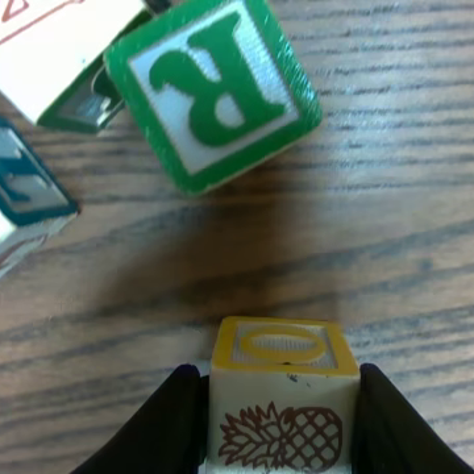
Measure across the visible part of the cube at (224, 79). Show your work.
Actual size ~ 3.0 cm
Edges: (141, 128), (288, 43)
Size in pixels = sqrt((288 - 141)**2 + (128 - 43)**2) = 170 px
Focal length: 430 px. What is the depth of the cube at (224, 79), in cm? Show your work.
Distance = focal length * actual size / size in pixels = 430 * 3.0 / 170 = 7.6 cm
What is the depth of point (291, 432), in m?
0.078
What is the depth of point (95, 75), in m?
0.081
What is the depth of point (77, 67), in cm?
7.6
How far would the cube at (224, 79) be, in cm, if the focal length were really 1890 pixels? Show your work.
Distance = focal length * actual size / size in pixels = 1890 * 3.0 / 170 = 33.4 cm
